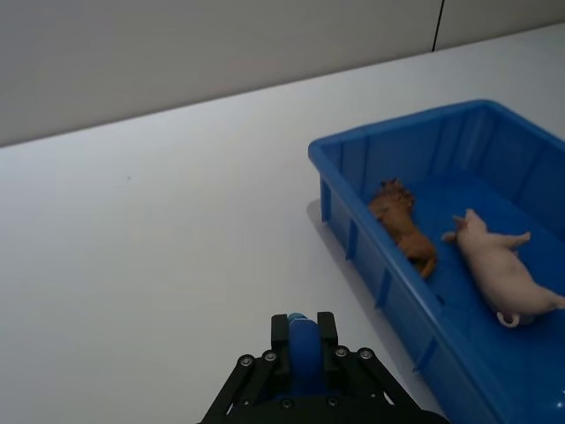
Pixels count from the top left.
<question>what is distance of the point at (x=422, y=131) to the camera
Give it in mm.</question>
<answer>289 mm</answer>
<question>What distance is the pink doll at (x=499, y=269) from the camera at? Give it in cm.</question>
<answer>22.5 cm</answer>
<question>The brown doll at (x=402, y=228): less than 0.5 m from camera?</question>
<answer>yes</answer>
